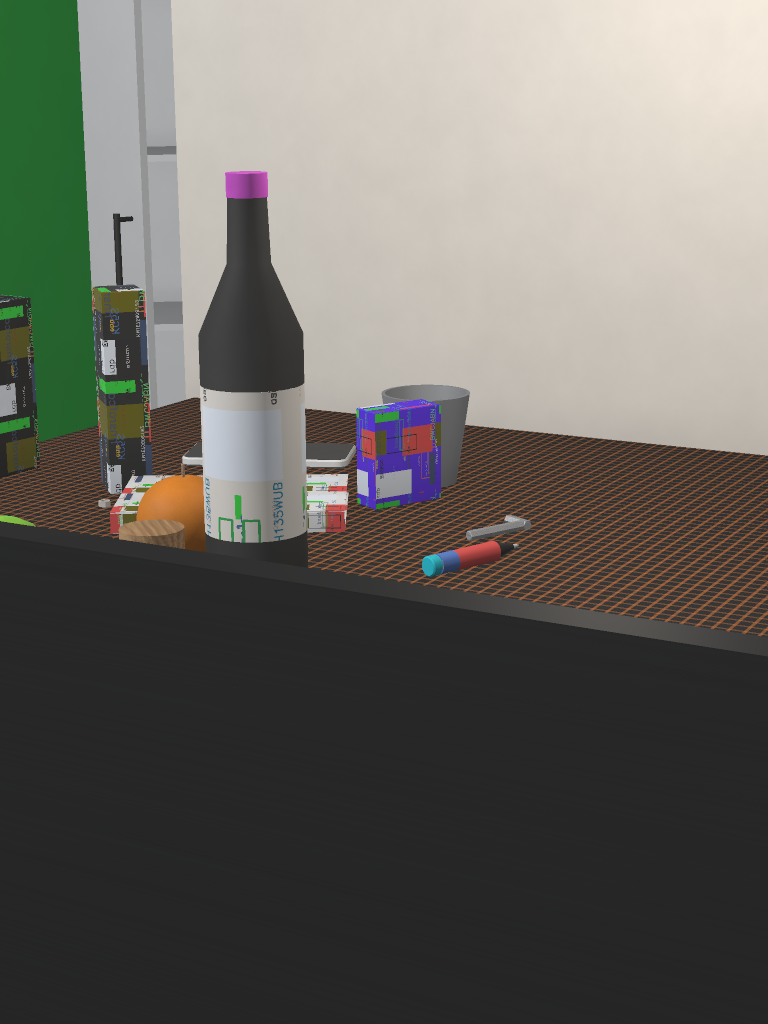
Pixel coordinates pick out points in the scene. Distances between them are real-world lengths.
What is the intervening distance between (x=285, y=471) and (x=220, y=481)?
0.156 feet

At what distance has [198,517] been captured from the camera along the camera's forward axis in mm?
1343

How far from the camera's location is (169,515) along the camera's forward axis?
1.341m

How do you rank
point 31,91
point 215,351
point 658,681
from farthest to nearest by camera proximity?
point 31,91 > point 215,351 > point 658,681

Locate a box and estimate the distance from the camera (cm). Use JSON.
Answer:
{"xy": [122, 384], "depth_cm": 158.2}

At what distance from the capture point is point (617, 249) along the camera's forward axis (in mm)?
1761

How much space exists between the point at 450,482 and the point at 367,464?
113 mm

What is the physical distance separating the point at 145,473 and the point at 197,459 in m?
0.108

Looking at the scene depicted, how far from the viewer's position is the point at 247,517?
128.5 cm

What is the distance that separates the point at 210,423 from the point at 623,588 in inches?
12.77

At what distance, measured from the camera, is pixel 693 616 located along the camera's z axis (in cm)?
124.2

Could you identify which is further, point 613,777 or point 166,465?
point 166,465

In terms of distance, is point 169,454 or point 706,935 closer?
point 706,935

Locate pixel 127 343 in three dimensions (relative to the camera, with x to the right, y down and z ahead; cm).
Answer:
(-22.6, -14.9, 157.5)

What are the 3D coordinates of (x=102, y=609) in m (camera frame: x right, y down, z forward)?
(-0.119, 0.041, 0.755)

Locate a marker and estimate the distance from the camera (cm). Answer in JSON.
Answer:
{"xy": [465, 557], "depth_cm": 135.3}

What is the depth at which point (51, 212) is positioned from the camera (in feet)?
6.692

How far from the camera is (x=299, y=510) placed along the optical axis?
1.304 m

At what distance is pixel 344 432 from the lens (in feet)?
6.091
